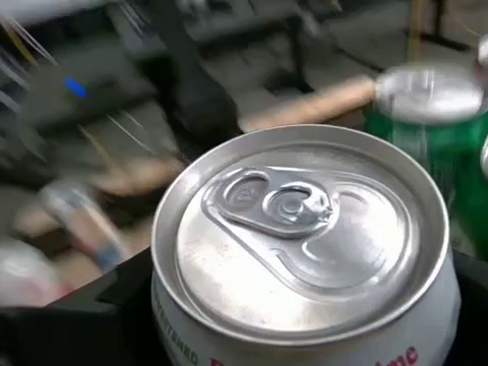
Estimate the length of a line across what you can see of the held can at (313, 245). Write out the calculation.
Actual size ~ 6.4 cm
Edge pixels: (151, 245), (448, 245)
Size in pixels = 448 - 151 = 297 px
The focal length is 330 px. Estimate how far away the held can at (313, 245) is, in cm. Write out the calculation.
Distance = focal length * actual size / size in pixels = 330 * 6.4 / 297 = 7.1 cm
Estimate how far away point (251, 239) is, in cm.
7.6
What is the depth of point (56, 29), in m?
2.376
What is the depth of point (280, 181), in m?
0.085
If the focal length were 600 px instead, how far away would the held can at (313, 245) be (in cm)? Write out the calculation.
Distance = focal length * actual size / size in pixels = 600 * 6.4 / 297 = 12.9 cm
